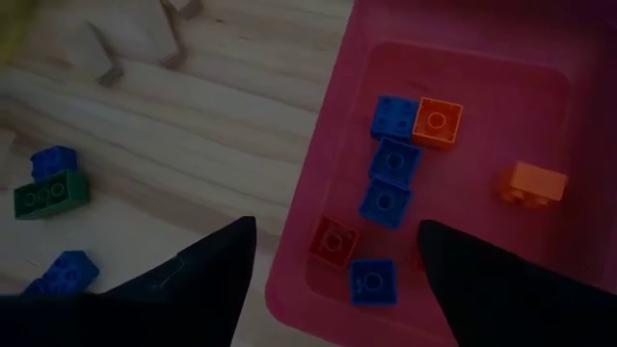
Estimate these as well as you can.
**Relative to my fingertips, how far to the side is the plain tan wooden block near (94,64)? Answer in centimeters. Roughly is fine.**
From here, 24 cm left.

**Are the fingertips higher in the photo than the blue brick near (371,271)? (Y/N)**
Y.

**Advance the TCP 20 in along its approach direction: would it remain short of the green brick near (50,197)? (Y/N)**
N.

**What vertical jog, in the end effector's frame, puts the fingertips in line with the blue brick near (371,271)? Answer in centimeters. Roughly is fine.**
For the arm to point straight at the blue brick near (371,271), its up/down shift in the tool frame is 9 cm down.

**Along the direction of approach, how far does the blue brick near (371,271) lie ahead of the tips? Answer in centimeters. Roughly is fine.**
I'd say 10 cm.

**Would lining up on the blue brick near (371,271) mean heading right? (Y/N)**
Y.

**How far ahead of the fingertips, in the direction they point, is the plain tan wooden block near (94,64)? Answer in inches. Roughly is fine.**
Still 10 in.

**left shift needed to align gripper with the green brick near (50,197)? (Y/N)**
Y.

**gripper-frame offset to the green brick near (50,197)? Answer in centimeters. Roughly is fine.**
The gripper should go 27 cm left, 7 cm down and 18 cm forward.

